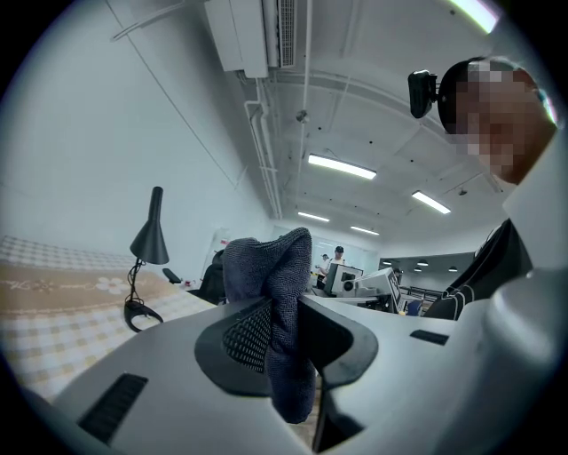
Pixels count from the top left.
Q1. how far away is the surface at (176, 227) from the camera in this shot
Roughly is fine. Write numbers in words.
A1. one hundred thirty-four centimetres

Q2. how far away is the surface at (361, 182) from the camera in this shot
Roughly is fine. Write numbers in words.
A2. three hundred forty-four centimetres

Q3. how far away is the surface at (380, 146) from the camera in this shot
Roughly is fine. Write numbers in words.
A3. two hundred twelve centimetres

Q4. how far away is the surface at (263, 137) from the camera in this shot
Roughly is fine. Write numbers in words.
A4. one hundred ninety centimetres

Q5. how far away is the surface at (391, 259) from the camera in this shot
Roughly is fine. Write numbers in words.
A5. four hundred seventy-eight centimetres

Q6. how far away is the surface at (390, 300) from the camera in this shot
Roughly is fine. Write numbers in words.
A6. sixteen centimetres

